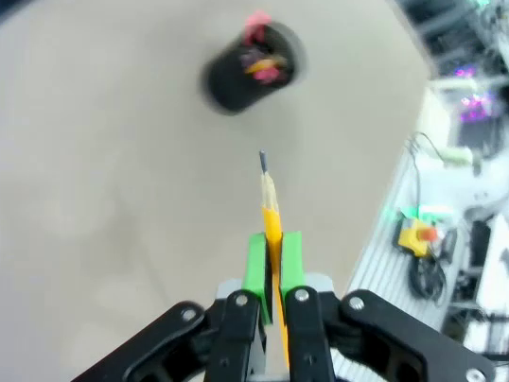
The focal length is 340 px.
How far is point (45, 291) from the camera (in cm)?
27.9
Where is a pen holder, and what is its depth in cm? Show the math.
Pixel: (235, 88)
Opposite edges: (237, 39), (268, 94)
Apparent size = sqrt((268 - 237)^2 + (94 - 39)^2) = 63 px
Real size: about 7.0 cm
Depth = focal length * real size / apparent size = 340 * 7.0 / 63 = 37.8 cm
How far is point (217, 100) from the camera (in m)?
0.426
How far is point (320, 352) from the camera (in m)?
0.083
